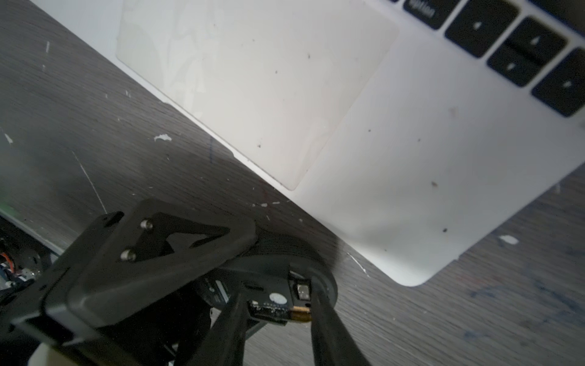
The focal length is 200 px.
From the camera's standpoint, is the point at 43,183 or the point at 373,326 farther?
the point at 43,183

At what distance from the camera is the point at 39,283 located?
0.297ft

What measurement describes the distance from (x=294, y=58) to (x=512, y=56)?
0.087m

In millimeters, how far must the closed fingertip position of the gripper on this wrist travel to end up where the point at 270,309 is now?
33

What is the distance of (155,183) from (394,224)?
171 millimetres

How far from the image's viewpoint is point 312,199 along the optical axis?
0.403ft

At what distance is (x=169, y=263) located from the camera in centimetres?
9.7

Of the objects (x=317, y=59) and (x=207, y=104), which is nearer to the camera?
(x=317, y=59)

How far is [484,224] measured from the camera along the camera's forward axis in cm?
9.9

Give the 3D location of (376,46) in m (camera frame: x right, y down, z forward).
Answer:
(0.042, -0.057, 0.091)

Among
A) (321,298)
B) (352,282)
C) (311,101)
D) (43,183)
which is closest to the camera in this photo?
(321,298)

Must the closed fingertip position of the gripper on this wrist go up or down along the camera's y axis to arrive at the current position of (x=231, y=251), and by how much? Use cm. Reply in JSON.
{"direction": "up", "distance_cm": 1.8}

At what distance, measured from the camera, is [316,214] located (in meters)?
0.125

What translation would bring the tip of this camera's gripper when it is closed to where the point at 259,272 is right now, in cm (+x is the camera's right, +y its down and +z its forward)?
(-1.2, -0.8, 1.2)

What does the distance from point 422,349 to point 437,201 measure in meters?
0.103

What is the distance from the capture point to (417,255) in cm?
11.3

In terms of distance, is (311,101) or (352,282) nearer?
(311,101)

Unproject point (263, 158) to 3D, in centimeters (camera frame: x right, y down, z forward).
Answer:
(-1.1, -1.5, 12.4)

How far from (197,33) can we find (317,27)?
65 millimetres

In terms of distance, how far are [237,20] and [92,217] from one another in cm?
22.1

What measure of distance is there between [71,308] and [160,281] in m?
0.031

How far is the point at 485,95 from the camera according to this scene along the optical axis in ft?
0.279

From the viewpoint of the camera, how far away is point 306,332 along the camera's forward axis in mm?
165

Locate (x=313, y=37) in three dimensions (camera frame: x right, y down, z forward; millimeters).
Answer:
(15, -65, 97)

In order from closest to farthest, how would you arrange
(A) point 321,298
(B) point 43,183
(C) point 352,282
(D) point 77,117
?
1. (A) point 321,298
2. (C) point 352,282
3. (D) point 77,117
4. (B) point 43,183

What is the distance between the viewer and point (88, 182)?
187mm

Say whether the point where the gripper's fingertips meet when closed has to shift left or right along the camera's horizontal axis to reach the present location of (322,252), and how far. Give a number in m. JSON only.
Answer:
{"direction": "right", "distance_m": 0.027}
